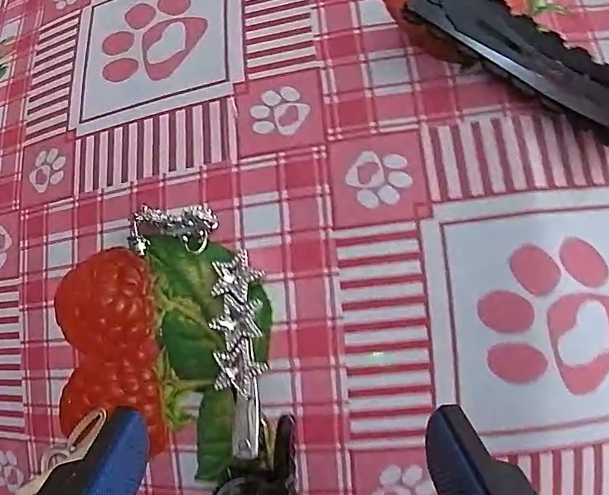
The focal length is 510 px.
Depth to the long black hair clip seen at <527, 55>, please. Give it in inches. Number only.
5.5
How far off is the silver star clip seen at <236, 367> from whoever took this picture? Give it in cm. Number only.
15.0
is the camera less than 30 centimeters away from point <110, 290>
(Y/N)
Y
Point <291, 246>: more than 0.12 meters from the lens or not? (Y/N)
Y
